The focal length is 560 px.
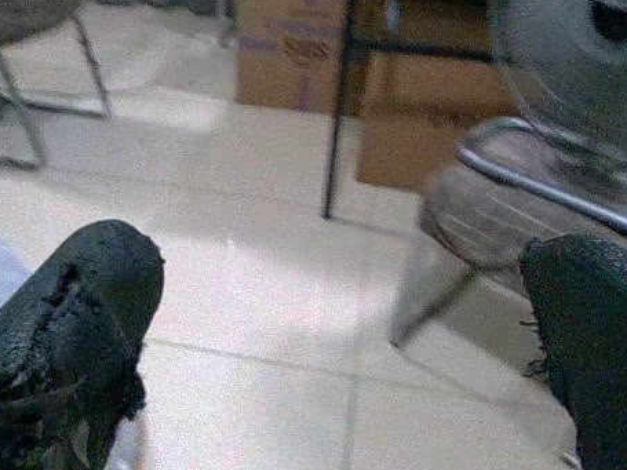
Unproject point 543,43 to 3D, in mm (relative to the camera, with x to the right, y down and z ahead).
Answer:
(332, -278, 804)

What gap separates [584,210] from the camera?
0.805 meters

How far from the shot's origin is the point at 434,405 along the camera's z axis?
104.4 cm

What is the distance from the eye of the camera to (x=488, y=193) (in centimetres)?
85.1

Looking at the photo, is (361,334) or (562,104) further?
(361,334)

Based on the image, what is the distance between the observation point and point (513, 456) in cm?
97.6

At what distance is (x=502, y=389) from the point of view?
108.4cm

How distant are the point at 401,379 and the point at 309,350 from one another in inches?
7.27

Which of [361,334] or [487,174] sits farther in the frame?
[361,334]

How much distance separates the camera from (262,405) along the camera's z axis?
1.018 m

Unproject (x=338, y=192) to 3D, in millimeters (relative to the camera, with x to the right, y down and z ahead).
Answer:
(67, -122, 1580)

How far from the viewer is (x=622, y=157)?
947mm

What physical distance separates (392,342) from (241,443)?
36.5 cm

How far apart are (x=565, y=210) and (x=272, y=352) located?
0.598 m

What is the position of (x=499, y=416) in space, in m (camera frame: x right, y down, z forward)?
(0.330, 0.323, 1.034)

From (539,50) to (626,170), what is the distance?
0.901 feet

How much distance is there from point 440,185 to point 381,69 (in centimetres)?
62.9

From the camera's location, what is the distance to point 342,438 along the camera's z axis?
978mm

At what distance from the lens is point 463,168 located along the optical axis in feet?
2.954

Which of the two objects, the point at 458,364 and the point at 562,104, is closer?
the point at 562,104

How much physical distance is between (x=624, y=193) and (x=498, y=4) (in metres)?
0.353
